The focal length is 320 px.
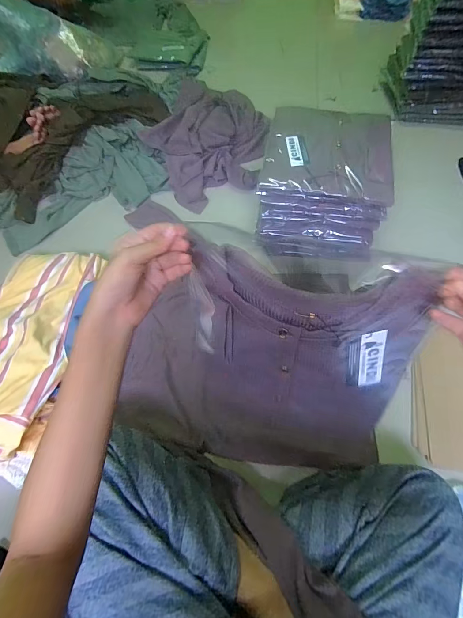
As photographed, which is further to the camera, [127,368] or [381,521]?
[127,368]

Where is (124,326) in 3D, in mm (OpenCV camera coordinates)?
(-96, 13, 286)

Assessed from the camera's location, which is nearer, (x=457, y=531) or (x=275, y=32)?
(x=457, y=531)

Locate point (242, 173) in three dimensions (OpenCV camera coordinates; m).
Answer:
(0.034, -0.408, 0.917)

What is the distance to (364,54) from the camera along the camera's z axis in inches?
48.86

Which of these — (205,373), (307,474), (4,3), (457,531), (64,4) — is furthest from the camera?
(64,4)

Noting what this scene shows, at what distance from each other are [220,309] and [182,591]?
354mm

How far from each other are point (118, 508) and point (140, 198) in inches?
29.96

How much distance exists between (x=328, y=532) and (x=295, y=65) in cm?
156.0

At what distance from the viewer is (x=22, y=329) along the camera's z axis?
62.2 cm

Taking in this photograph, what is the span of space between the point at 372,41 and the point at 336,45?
0.15m

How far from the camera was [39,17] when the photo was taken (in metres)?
1.06

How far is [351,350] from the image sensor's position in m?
0.34

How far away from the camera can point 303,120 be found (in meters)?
0.71

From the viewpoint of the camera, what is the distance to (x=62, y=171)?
0.93m

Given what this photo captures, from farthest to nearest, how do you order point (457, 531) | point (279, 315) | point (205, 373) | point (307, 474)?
1. point (205, 373)
2. point (307, 474)
3. point (457, 531)
4. point (279, 315)

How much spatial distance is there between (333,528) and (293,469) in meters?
0.12

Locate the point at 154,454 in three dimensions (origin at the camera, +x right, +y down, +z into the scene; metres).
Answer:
(-0.121, 0.225, 0.528)

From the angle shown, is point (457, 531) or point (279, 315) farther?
point (457, 531)

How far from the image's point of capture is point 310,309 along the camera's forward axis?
11.99 inches

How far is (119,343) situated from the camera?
0.952ft

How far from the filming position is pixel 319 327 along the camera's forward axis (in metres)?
0.32

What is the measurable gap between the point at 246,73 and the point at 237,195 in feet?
2.42
